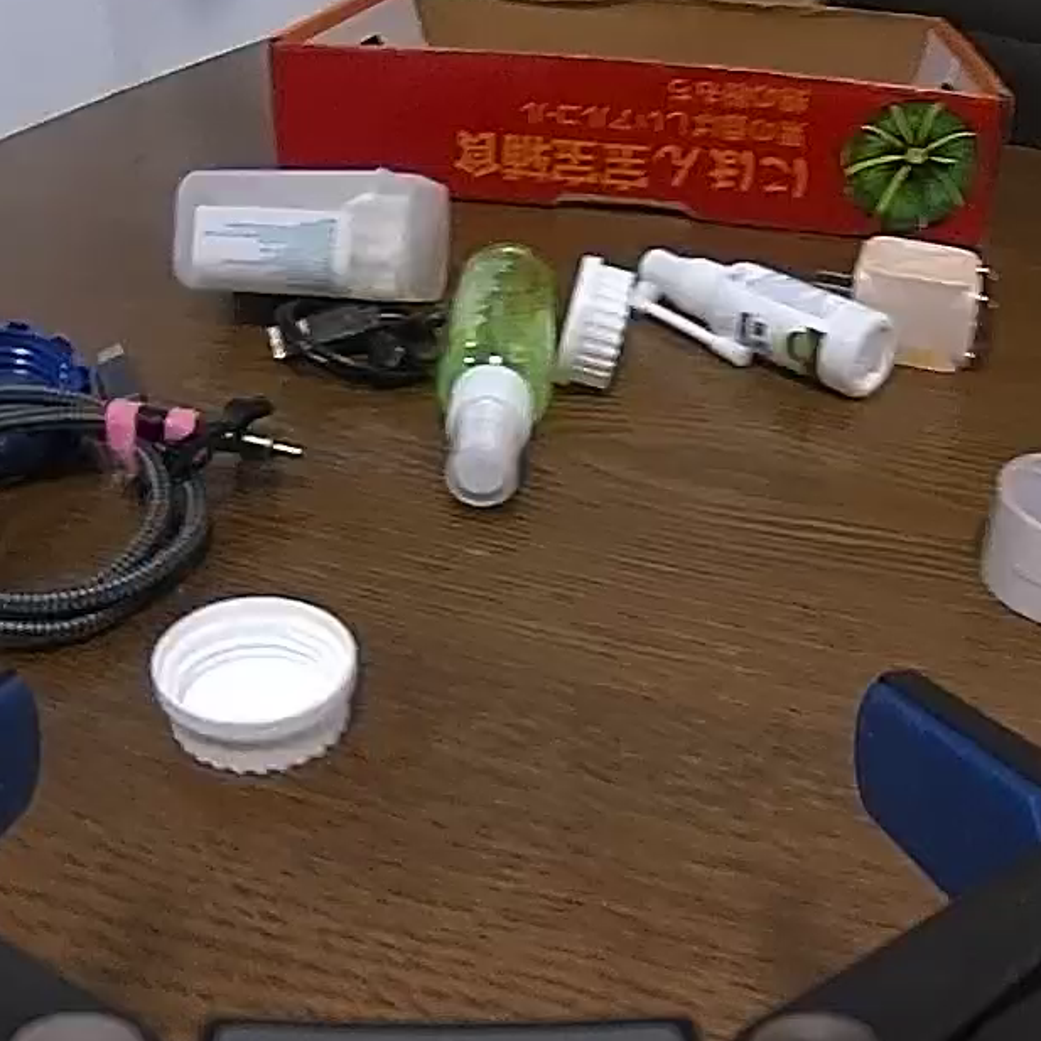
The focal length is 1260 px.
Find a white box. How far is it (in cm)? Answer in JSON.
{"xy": [311, 233], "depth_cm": 40.7}
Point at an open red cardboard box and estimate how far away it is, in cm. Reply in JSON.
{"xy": [636, 154], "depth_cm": 53.8}
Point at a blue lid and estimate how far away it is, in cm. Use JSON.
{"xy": [0, 358], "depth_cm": 35.9}
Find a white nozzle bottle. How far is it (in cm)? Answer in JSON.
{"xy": [763, 318], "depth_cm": 39.9}
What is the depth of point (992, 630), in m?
0.280
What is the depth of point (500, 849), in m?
0.223
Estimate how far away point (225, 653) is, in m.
0.252
